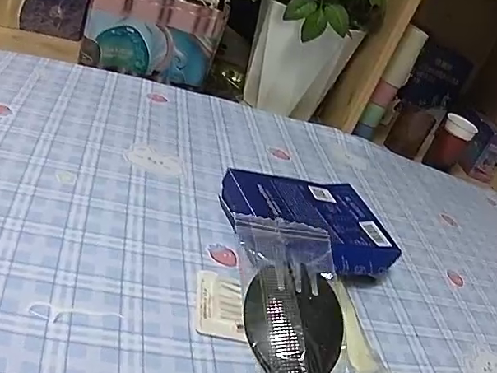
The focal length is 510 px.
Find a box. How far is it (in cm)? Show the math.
Location: (365, 247)
Endpoints: (224, 174), (400, 255)
Span in the image = sqrt((400 - 224)^2 + (255 - 174)^2) = 194 px
Actual span ≈ 18.6 cm
Distance = focal length * actual span / span in the image = 510 * 18.6 / 194 = 48.9 cm
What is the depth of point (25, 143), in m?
0.45
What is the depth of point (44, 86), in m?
0.55
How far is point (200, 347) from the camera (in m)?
0.35
